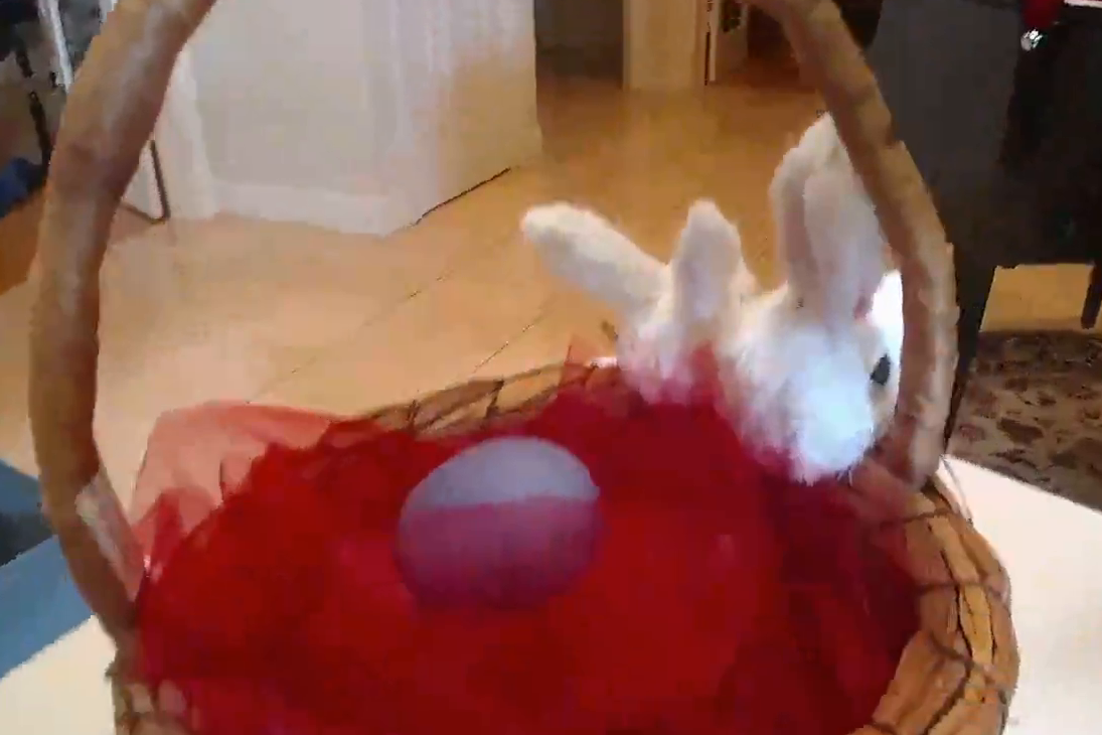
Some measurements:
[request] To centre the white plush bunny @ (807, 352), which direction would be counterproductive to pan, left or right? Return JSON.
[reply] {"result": "left"}
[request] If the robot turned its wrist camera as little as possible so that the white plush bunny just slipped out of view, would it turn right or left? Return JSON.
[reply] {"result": "left"}
